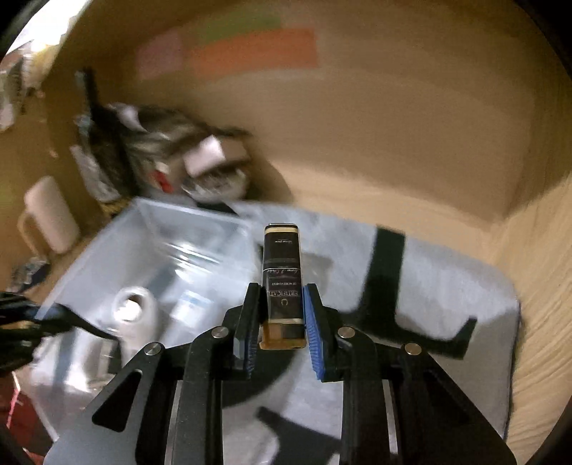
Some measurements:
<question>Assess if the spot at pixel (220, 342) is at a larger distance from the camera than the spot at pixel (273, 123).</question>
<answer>Nope</answer>
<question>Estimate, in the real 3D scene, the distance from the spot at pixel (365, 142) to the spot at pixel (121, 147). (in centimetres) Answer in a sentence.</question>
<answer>As the crow flies, the spot at pixel (365, 142) to the spot at pixel (121, 147) is 36.2 cm.</answer>
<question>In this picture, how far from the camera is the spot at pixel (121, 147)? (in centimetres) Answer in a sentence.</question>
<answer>From the lens, the spot at pixel (121, 147) is about 25.5 cm away.</answer>
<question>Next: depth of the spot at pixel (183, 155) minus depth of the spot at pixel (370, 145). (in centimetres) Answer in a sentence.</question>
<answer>The difference in camera distance, the spot at pixel (183, 155) minus the spot at pixel (370, 145), is 4.6 cm.</answer>
